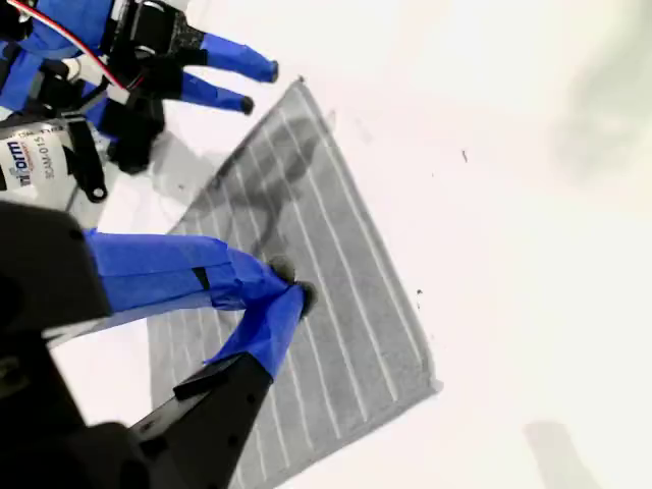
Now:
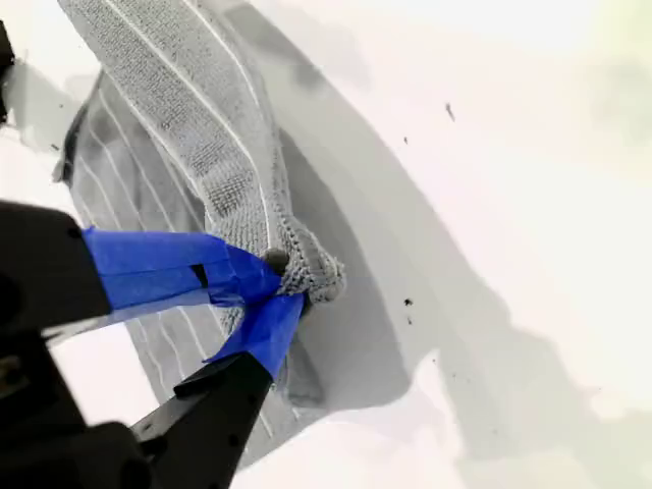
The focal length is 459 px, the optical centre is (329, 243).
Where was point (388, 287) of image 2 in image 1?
[406, 280]
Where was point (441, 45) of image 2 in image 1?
[458, 109]
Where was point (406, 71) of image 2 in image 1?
[433, 126]
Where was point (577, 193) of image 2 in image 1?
[544, 206]
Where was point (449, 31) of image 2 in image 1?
[464, 100]
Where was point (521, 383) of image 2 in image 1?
[499, 350]
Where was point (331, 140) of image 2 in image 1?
[375, 173]
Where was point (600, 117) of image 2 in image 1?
[561, 155]
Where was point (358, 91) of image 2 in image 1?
[398, 139]
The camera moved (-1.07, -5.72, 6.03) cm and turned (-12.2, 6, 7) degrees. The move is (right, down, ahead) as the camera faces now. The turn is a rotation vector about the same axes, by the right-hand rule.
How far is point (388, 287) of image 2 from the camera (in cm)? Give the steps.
Same point in image 1: (406, 280)
Lens distortion: small
Corrected for the turn = (406, 280) rotated by (12.2, -6, -7) degrees = (356, 175)
Parallax in y = 175 − 287 = -112 px
Pixels from centre = 175 − 243 = -68 px
Depth = (focal length × move down − pixels from centre × move ahead) / parallax = (459 × (-5.72) − (-68) × 6.03) / (-112) = (-2625.48 − (-410.04)) / (-112) = -2215.44 / (-112) = 19.8 cm
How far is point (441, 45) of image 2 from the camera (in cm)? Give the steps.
Same point in image 1: (458, 109)
Lens distortion: small
Corrected for the turn = (458, 109) rotated by (12.2, -6, -7) degrees = (392, -15)
Parallax in y = -15 − 45 = -60 px
Pixels from centre = -15 − 243 = -258 px
Depth = (focal length × move down − pixels from centre × move ahead) / parallax = (459 × (-5.72) − (-258) × 6.03) / (-60) = (-2625.48 − (-1555.74)) / (-60) = -1069.74 / (-60) = 17.8 cm
